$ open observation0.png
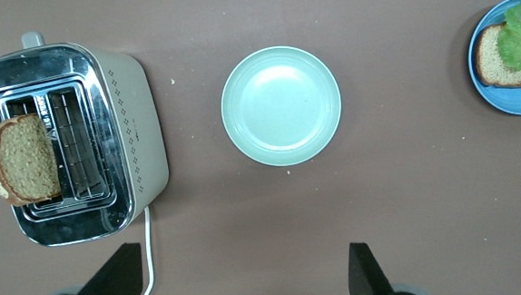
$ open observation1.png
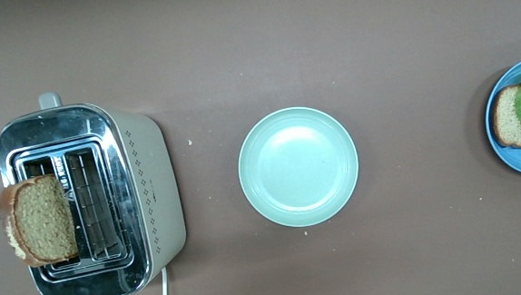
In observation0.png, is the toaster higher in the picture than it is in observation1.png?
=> yes
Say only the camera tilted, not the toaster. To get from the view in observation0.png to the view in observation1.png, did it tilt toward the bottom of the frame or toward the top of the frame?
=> toward the top of the frame
